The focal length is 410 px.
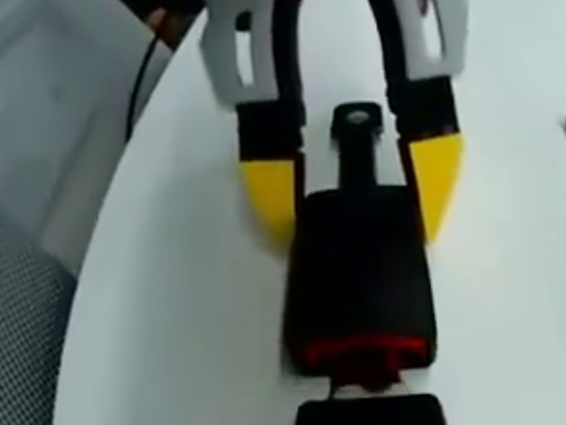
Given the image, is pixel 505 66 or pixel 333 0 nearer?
pixel 505 66

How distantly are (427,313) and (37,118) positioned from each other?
343mm

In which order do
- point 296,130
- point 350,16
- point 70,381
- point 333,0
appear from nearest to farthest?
point 296,130, point 70,381, point 350,16, point 333,0

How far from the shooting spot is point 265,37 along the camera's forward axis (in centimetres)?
13.6

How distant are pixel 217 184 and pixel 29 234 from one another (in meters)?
0.216

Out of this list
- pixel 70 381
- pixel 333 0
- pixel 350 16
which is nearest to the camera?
pixel 70 381

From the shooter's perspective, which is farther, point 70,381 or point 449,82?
point 70,381

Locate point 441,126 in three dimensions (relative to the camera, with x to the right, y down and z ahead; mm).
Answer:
(55, -33, 138)

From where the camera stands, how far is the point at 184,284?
186mm

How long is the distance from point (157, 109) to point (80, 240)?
0.154 metres

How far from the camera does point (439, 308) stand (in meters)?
0.146

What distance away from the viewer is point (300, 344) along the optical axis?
0.125 metres

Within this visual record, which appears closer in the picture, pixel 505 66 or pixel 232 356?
pixel 232 356

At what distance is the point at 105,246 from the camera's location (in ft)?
0.720

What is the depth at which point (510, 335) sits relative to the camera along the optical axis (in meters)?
0.131

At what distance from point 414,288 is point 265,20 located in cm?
10.6

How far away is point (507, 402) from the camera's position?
0.379 ft

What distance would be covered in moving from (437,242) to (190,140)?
0.169m

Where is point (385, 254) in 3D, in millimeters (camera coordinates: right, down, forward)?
(35, 14, 137)

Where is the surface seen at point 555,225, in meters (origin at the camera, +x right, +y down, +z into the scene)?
(0.123, 0.001, 0.157)

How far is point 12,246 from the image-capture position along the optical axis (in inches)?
11.25

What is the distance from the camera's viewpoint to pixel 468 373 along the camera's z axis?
12.7 centimetres

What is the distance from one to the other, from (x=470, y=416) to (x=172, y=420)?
11.5 cm
